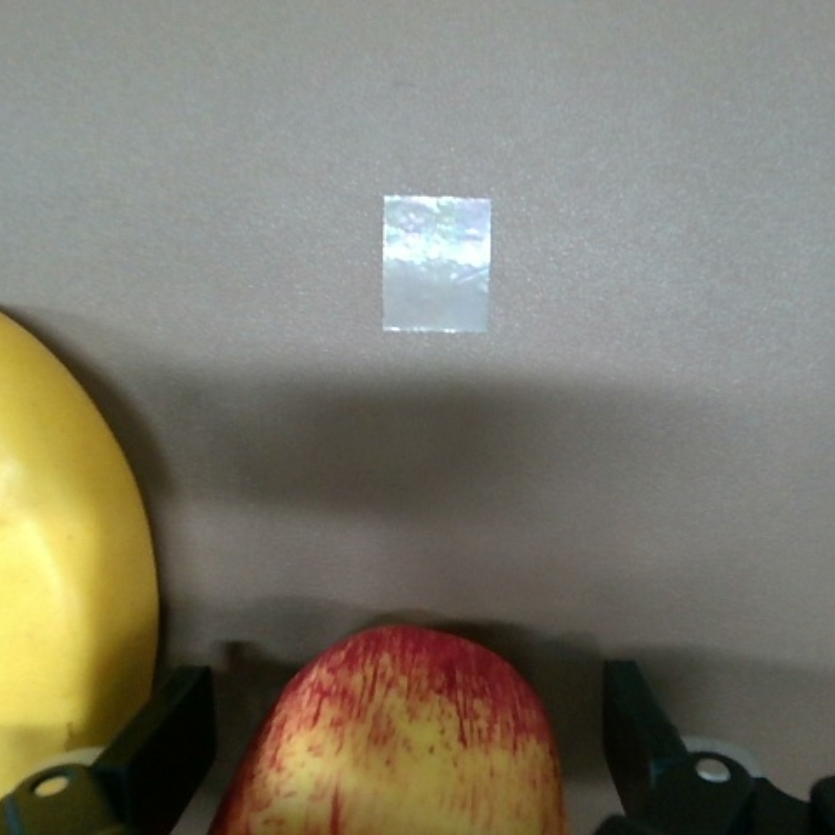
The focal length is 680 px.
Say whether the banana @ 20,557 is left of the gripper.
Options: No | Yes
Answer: Yes
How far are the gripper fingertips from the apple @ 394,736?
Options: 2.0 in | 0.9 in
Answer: 2.0 in
